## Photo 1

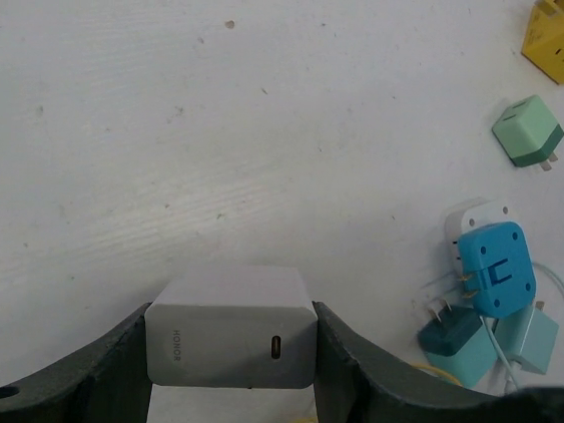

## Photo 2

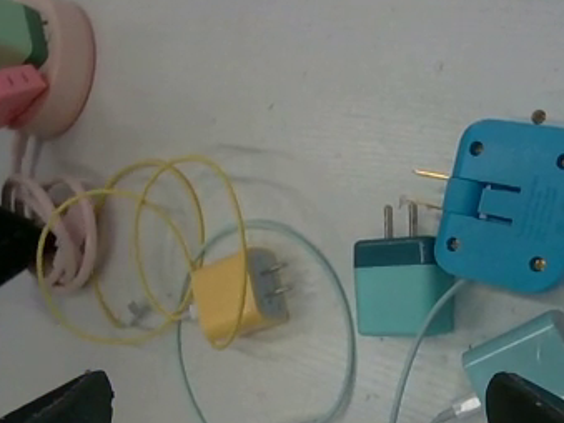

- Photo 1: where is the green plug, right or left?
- Right
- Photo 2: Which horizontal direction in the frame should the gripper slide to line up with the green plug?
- Left
